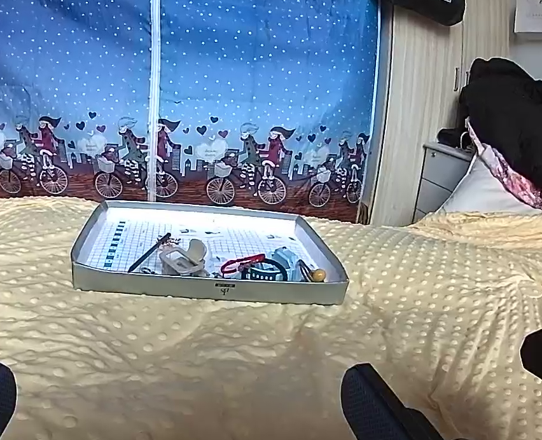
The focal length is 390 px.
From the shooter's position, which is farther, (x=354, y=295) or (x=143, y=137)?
(x=143, y=137)

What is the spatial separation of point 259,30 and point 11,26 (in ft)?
2.689

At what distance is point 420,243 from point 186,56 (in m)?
0.886

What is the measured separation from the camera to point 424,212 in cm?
152.9

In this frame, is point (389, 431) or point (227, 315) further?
point (227, 315)

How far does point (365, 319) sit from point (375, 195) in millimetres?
1140

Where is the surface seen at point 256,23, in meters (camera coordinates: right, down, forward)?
(-0.016, -0.634, 1.156)

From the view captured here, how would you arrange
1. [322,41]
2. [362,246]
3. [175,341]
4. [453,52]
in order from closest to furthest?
[175,341] < [362,246] < [322,41] < [453,52]

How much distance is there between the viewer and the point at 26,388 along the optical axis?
8.60 inches

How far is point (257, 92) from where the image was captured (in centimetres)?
121.9

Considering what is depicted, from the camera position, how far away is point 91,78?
108.4 cm

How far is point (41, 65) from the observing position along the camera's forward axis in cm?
103.1

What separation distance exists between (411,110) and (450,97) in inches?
8.30

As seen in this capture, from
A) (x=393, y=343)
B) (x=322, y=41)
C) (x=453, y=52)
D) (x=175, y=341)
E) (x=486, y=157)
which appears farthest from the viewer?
(x=453, y=52)

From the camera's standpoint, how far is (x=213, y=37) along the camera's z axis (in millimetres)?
1136

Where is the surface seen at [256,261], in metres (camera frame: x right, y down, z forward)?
(-0.019, 0.054, 0.513)

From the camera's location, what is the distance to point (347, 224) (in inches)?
30.35

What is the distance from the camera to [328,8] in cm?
121.1

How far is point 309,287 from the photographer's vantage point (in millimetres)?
486

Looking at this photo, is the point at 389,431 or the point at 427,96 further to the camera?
the point at 427,96

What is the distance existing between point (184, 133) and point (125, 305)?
882 mm

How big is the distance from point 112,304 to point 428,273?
45.7 centimetres

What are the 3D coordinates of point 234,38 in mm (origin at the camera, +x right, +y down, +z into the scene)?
(-90, -579, 1153)
